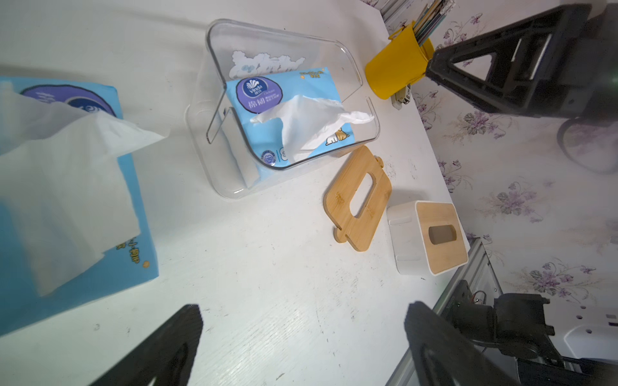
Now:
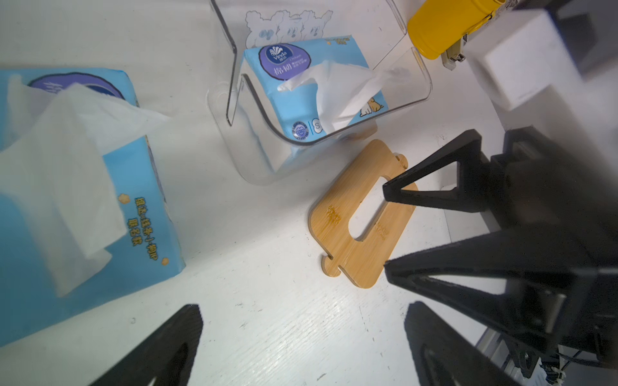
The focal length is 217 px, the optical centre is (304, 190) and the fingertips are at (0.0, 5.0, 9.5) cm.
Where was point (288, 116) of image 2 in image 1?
[258, 142]
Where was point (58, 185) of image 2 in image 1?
[73, 191]
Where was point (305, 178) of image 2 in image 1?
[274, 194]
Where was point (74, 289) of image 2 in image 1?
[56, 289]
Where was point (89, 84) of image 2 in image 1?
[81, 97]
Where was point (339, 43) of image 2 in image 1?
[312, 77]
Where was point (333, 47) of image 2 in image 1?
[306, 81]
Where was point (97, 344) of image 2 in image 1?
[57, 352]
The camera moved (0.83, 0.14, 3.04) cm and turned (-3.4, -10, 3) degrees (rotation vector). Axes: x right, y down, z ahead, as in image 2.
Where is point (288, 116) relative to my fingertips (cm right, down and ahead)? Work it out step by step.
In image 1: (258, 142)
Lens distortion: small, but non-square pixels can throw off triangulation
Estimated depth ~ 18.2 cm
Right of the camera ~ -1.4 cm
Down from the camera ~ -5.8 cm
Offset = (right, down, depth) - fingertips = (-1.4, -5.8, 18.2) - (0.0, 5.0, 9.5) = (-1.4, -10.8, 8.7) cm
Is that point where the fingertips would close? no
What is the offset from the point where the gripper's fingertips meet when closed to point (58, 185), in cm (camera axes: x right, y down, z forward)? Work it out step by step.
In image 1: (73, 191)
Lens distortion: small
With the camera's turn undone = (73, 191) rotated by (3.4, 10, -3) degrees = (142, 188)
Disparity in x = 142 - 58 = 84 px
Pixels from centre = 142 - 304 = -162 px
Depth = (focal length * move right - pixels from centre * move ahead) / disparity = (217 * 0.83 - (-162) * 3.04) / 84 = (180.11 - (-492.48)) / 84 = 672.59 / 84 = 8.0 cm
Right of the camera = (x - centre x) * depth / focal length = (58 - 304) * 8.0 / 217 = -9.1 cm
Down from the camera = (y - centre y) * depth / focal length = (185 - 190) * 8.0 / 217 = -0.2 cm
Offset = (right, down, depth) - fingertips = (-9.1, -0.2, 8.0) - (0.0, 5.0, 9.5) = (-9.1, -5.2, -1.5) cm
Is that point where the fingertips would close? no
